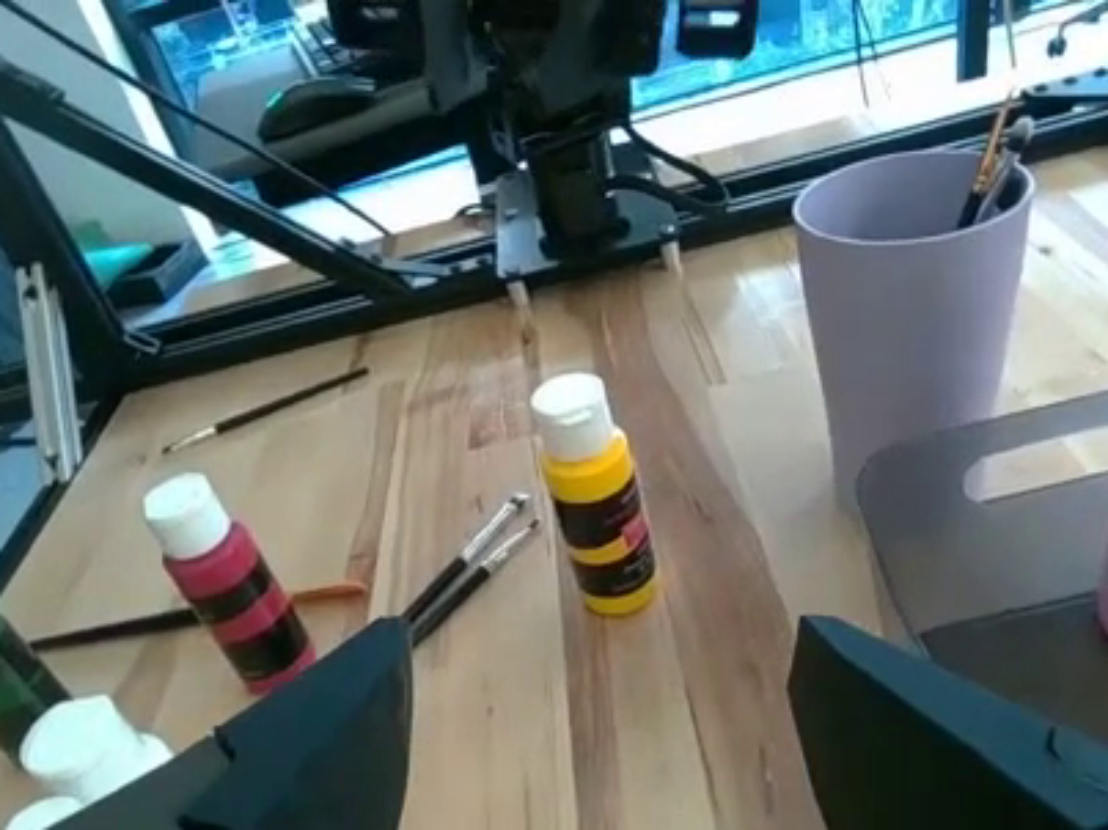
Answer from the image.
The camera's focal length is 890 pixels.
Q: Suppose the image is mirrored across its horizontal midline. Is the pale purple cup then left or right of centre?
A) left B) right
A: B) right
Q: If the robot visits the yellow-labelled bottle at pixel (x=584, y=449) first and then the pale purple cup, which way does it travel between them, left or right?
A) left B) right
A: B) right
